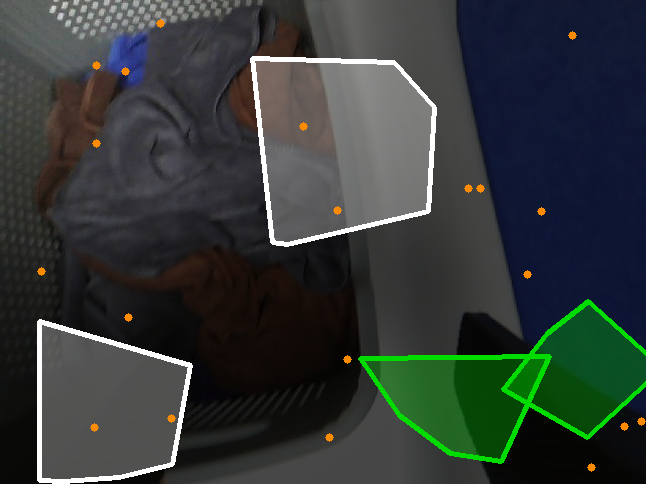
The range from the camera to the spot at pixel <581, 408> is 7.8 cm.
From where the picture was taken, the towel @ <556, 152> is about 44.7 cm away.
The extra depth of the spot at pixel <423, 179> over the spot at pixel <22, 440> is 38.7 cm.
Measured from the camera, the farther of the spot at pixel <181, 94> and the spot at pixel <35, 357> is the spot at pixel <181, 94>.
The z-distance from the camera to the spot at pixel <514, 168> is 44.9 cm.
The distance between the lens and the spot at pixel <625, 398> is 40.7 cm.
